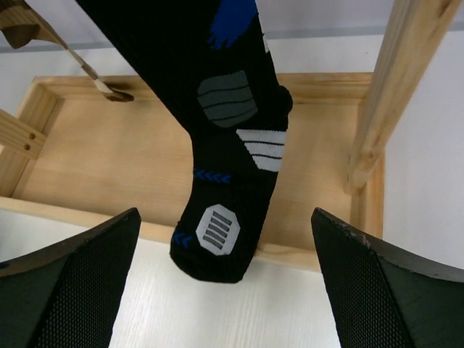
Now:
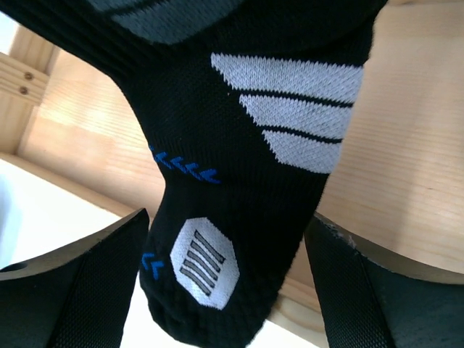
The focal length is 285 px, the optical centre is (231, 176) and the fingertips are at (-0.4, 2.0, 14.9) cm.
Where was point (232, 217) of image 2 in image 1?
[235, 199]
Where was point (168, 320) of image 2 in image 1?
[197, 269]
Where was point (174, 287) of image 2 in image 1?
[199, 249]
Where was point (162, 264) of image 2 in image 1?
[190, 238]
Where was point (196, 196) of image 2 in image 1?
[215, 192]
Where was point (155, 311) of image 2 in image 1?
[187, 266]
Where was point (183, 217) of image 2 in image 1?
[204, 206]
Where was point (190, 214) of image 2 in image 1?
[209, 204]
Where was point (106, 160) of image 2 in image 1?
[109, 195]
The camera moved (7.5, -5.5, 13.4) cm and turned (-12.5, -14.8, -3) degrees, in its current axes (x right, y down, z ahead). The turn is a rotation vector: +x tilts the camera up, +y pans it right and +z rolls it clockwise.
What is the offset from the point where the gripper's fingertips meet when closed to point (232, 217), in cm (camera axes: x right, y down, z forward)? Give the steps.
Same point in image 1: (235, 199)
Lens distortion: small
Without the rotation = (235, 199) rotated by (12.5, 14.8, 3) degrees = (312, 138)
Shift in x = 312 - 232 = 80 px
Pixels from centre = 312 - 231 = 81 px
Depth = (focal length × move right - pixels from centre × move ahead) / shift = (285 × 7.5 - 81 × 13.4) / 80 = (2137.5 - 1085.4) / 80 = 1052.1 / 80 = 13.2 cm
Right of the camera = (x - centre x) × depth / focal length = (232 - 231) × 13.2 / 285 = 0.0 cm
Down from the camera = (y - centre y) × depth / focal length = (217 - 176) × 13.2 / 285 = 1.9 cm
Offset = (right, down, depth) - fingertips = (0.0, 1.9, 13.2) - (-0.4, 2.0, 14.9) = (0.4, -0.1, -1.7) cm
Between the fingers? maybe
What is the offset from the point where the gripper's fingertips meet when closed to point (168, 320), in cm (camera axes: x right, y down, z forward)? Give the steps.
Same point in image 1: (197, 269)
Lens distortion: small
Without the rotation = (197, 269) rotated by (12.5, 14.8, 3) degrees = (268, 204)
Shift in y = 204 - 320 = -116 px
Pixels from centre = 204 - 176 = 28 px
Depth = (focal length × move down - pixels from centre × move ahead) / shift = (285 × (-5.5) - 28 × 13.4) / (-116) = (-1567.5 - 375.2) / (-116) = -1942.7 / (-116) = 16.7 cm
Right of the camera ≈ -3.8 cm
Down from the camera ≈ 8.6 cm
Offset = (right, down, depth) - fingertips = (-3.8, 8.6, 16.7) - (-0.4, 2.0, 14.9) = (-3.4, 6.6, 1.8) cm
Between the fingers? no
